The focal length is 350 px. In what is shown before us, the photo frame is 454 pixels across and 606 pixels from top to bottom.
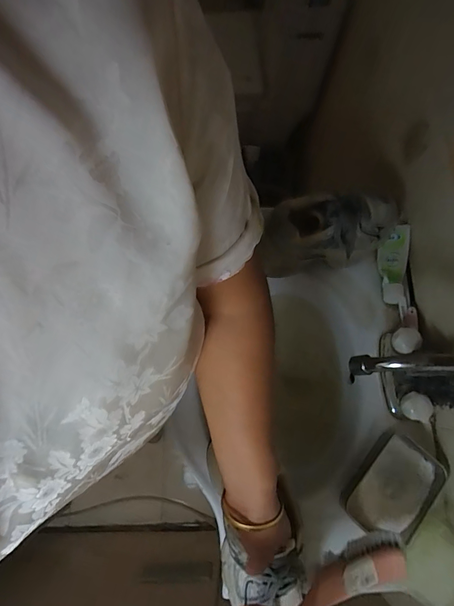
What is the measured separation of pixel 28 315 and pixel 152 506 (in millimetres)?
1207

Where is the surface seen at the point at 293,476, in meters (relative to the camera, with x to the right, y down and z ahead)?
(0.103, 0.268, 0.547)

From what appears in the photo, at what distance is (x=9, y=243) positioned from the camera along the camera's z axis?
0.132 m

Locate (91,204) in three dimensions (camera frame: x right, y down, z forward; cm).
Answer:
(-5.5, -4.0, 14.2)

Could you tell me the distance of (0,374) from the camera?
0.514 feet

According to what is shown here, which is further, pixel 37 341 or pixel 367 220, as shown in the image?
pixel 367 220

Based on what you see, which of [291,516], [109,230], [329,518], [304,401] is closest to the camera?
[109,230]

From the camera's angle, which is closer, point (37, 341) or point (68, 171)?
point (68, 171)

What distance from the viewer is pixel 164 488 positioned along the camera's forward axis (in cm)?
116.5

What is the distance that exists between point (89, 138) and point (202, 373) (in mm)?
236

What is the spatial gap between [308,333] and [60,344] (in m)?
0.515

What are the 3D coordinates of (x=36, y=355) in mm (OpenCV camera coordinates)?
(-88, 24, 162)

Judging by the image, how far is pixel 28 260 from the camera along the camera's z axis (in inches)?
5.53

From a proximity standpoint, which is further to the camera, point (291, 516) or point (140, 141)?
point (291, 516)

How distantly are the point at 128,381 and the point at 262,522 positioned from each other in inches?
9.15

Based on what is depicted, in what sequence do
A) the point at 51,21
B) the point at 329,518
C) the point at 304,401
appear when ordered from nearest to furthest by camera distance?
the point at 51,21, the point at 329,518, the point at 304,401

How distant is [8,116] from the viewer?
0.116m

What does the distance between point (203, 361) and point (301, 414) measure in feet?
1.113

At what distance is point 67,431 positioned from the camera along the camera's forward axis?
0.652 feet

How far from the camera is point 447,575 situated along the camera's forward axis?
1.530 feet

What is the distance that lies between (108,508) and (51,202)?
128.0 cm

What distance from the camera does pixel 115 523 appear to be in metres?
1.131

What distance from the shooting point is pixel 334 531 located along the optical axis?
0.520 metres
